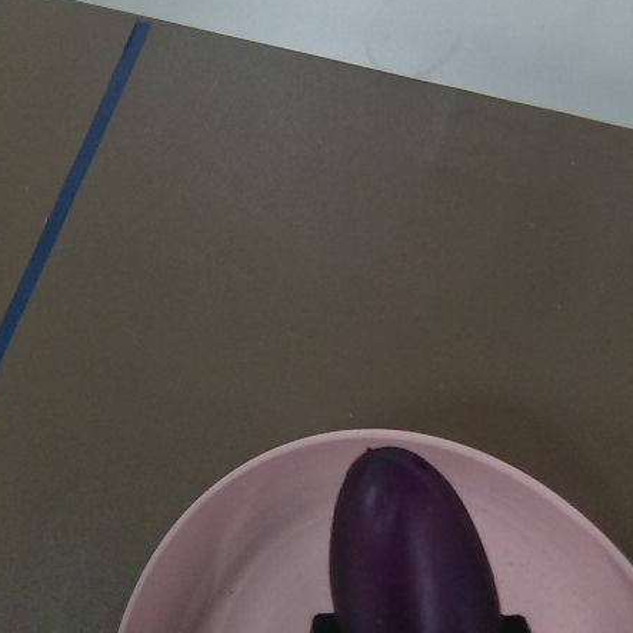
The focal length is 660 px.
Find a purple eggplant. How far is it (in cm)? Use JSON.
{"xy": [409, 567], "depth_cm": 14.7}
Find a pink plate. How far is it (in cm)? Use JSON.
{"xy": [240, 565], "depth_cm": 24.9}
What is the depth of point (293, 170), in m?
0.291
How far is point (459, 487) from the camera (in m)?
0.228
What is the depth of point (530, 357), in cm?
24.2
